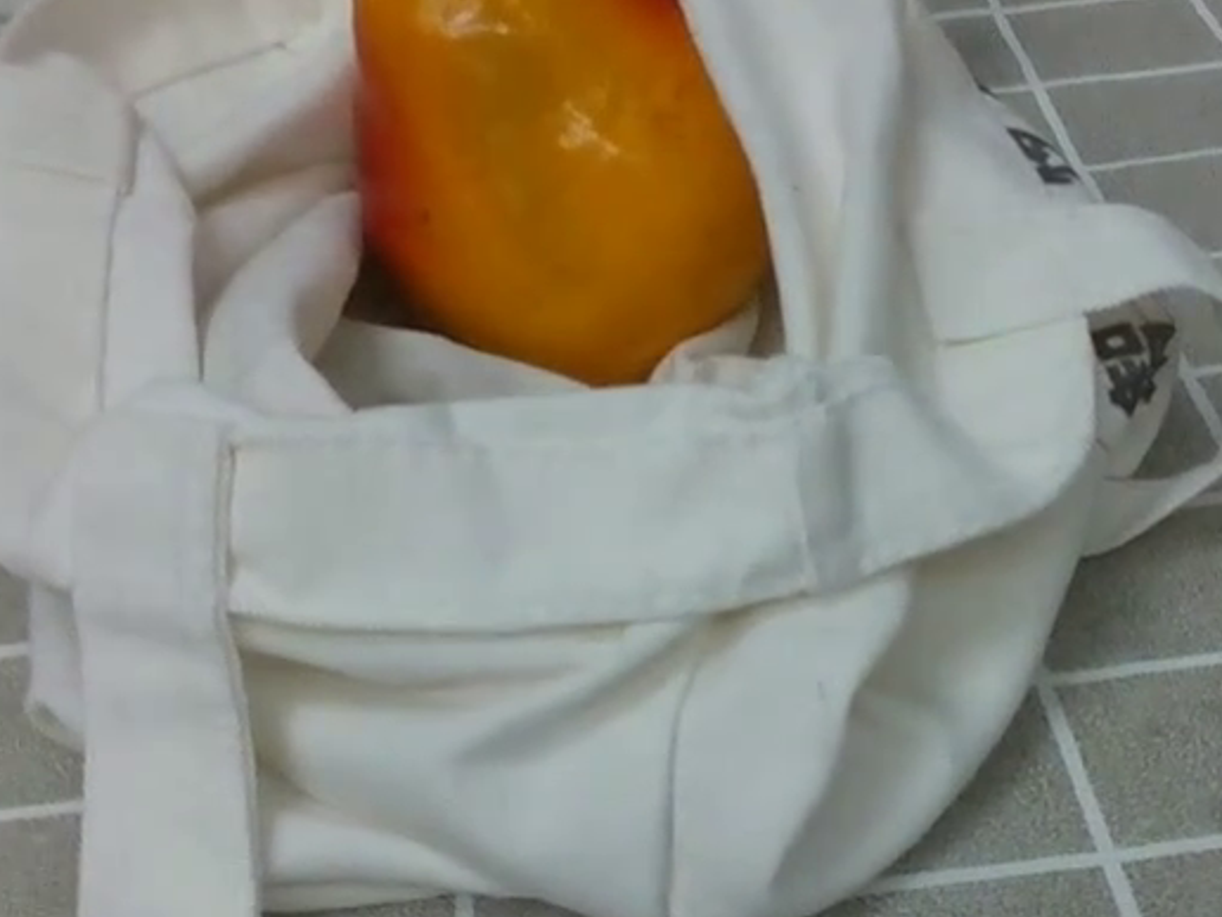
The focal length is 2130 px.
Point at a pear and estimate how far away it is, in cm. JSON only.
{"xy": [550, 122], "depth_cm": 35.3}
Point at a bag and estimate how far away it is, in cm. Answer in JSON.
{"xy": [609, 667], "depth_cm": 29.2}
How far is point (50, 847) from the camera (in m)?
0.327
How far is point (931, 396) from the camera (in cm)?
32.7
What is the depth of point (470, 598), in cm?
28.8
